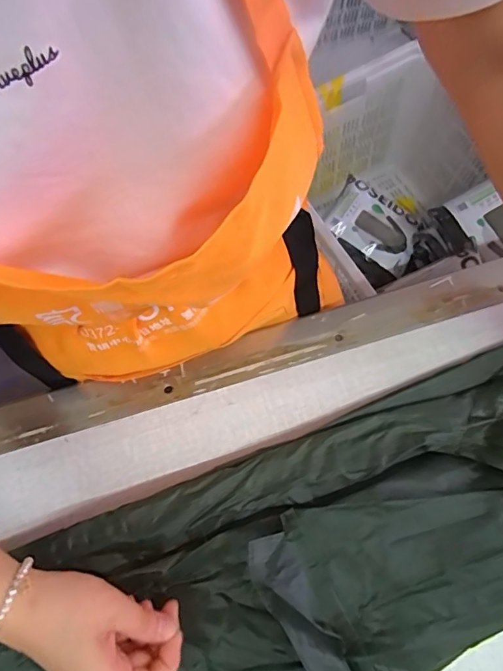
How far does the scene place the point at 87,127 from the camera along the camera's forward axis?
0.187 m

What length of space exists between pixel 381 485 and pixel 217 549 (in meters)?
0.140

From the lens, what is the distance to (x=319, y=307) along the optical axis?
0.546 meters

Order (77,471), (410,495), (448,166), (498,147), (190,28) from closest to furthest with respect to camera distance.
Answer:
(190,28)
(498,147)
(410,495)
(77,471)
(448,166)

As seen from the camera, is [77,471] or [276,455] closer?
[276,455]

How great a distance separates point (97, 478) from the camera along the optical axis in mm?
438

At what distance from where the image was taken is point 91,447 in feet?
1.481

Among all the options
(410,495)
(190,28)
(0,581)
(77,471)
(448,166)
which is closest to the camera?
(190,28)

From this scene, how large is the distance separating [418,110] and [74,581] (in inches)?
55.46

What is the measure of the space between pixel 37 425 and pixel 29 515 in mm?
83

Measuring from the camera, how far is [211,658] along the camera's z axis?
13.72 inches

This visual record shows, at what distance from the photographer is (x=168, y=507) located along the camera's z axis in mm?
382

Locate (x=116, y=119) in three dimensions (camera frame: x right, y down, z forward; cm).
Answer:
(-5.3, -8.5, 18.8)

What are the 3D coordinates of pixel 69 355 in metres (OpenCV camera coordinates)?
(-0.157, 0.018, 0.408)

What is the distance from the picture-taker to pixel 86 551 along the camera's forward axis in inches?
14.50

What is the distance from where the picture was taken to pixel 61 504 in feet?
1.404

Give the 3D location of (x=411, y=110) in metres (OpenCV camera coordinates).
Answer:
(0.450, -0.632, 1.338)

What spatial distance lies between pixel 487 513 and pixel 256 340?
0.253m

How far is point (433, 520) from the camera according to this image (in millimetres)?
361

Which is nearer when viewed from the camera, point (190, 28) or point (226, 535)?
point (190, 28)

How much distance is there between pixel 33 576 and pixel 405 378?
35.0 centimetres

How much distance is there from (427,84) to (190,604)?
4.449ft

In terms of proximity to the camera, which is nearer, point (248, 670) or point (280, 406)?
point (248, 670)
